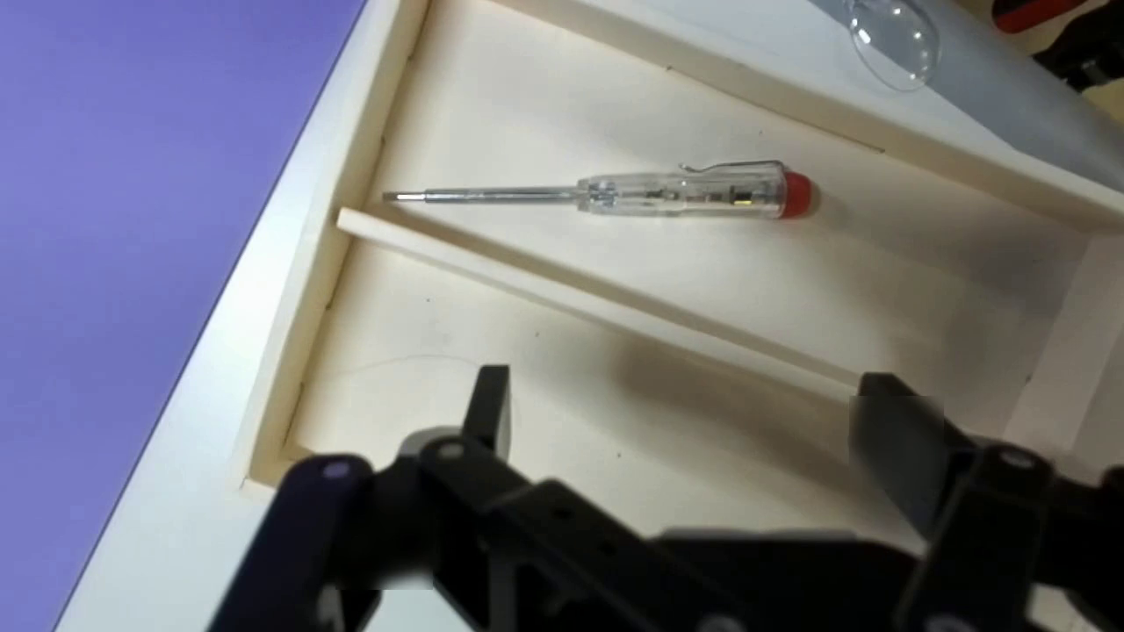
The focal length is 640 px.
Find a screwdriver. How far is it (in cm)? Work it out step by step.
Pixel: (685, 194)
Opposite edges: (425, 189), (812, 189)
Span in the image = 812 − 425 = 387 px
True span ≈ 13.0 cm
Distance from the camera = focal length × true span ÷ span in the image = 640 × 13.0 ÷ 387 = 21.5 cm
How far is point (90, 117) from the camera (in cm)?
21.1
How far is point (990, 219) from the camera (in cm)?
22.8
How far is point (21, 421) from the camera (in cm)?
22.0
